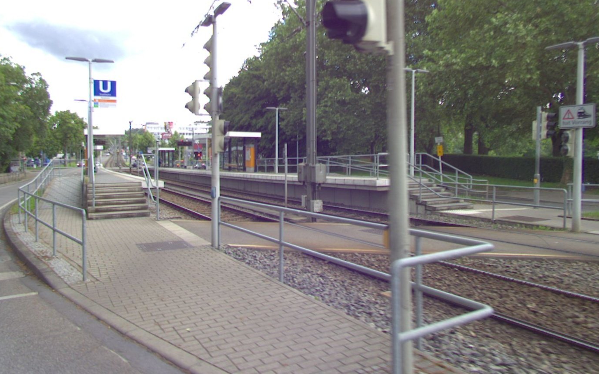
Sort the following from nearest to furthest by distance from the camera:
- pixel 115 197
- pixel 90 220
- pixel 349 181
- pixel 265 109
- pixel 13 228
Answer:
pixel 13 228 < pixel 90 220 < pixel 115 197 < pixel 349 181 < pixel 265 109

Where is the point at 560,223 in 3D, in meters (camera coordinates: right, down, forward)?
(6.20, 0.84, 10.92)

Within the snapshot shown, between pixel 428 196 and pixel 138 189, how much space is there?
9.42m

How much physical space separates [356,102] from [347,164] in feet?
70.1

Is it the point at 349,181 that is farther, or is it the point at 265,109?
the point at 265,109

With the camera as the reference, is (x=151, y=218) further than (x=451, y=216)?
No

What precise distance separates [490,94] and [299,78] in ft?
76.2

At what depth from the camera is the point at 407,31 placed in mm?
2810

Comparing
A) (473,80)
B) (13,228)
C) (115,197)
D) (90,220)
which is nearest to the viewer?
(13,228)

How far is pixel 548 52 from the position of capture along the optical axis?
19.8m

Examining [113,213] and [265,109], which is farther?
[265,109]

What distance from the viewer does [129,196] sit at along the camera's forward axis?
13071 mm

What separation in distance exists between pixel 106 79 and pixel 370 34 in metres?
13.0

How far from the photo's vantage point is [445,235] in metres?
9.04

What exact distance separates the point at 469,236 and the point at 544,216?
16.3 ft

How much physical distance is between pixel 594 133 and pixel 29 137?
205 feet

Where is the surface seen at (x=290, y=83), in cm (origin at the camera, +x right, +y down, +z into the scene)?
(-92, -1017, 4318)

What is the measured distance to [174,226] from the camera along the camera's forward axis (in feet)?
33.0

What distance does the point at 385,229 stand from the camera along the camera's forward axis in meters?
10.1

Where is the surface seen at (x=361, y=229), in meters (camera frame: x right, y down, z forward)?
(1.35, 0.91, 9.79)

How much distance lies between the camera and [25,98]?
50683 mm

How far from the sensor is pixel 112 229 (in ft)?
31.7

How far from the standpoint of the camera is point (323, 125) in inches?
1552
